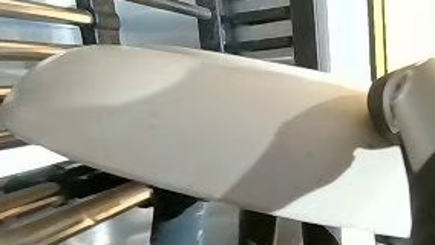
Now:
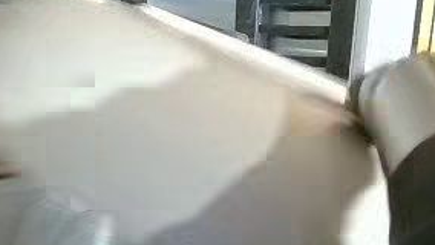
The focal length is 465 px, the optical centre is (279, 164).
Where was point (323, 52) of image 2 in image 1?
[291, 59]
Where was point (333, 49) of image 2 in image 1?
[299, 54]
